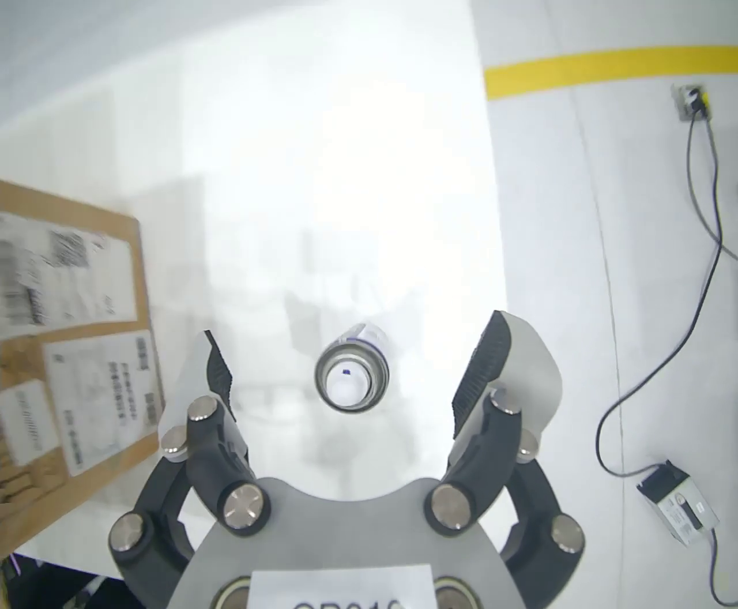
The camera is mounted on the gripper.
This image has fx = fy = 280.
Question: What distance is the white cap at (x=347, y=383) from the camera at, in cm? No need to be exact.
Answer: Roughly 14 centimeters.

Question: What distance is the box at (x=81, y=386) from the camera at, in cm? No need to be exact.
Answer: Roughly 21 centimeters.

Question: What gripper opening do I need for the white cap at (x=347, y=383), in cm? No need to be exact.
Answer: About 2 centimeters across.

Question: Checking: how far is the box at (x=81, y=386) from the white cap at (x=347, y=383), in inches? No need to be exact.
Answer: The distance is about 9 inches.

